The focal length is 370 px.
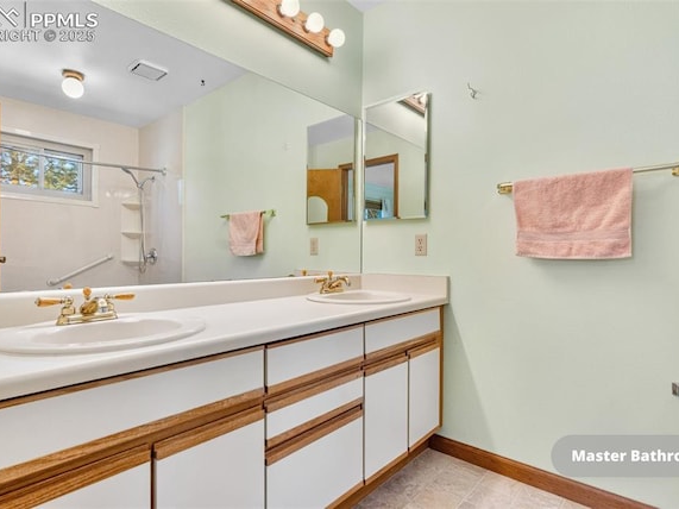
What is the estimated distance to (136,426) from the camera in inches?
30.4

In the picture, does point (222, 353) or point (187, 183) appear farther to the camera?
point (187, 183)

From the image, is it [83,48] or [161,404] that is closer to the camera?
[161,404]

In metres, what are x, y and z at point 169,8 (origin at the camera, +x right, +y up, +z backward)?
(-0.66, 0.95, -1.41)

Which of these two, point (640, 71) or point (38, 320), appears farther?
point (640, 71)

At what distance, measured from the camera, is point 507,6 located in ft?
5.82

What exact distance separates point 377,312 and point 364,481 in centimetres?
64

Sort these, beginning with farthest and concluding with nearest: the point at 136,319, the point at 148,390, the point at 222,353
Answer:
the point at 136,319 → the point at 222,353 → the point at 148,390

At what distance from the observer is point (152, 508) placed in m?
0.80

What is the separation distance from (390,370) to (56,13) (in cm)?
170

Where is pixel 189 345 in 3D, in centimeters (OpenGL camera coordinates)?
(-35, -21, -84)

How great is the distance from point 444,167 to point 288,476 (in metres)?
1.58

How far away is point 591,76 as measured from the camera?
5.09ft

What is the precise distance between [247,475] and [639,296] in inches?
60.6

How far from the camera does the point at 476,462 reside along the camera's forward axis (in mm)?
1837

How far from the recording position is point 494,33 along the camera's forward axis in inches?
71.2

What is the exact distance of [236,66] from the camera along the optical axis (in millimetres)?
1634

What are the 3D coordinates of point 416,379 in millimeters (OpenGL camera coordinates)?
(357, -582, -1717)

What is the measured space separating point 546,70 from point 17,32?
77.6 inches

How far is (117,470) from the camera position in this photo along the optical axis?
0.75 metres

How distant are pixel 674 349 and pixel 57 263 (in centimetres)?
217

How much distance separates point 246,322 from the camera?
113 cm

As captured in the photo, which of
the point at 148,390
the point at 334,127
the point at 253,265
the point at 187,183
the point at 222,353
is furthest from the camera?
the point at 334,127
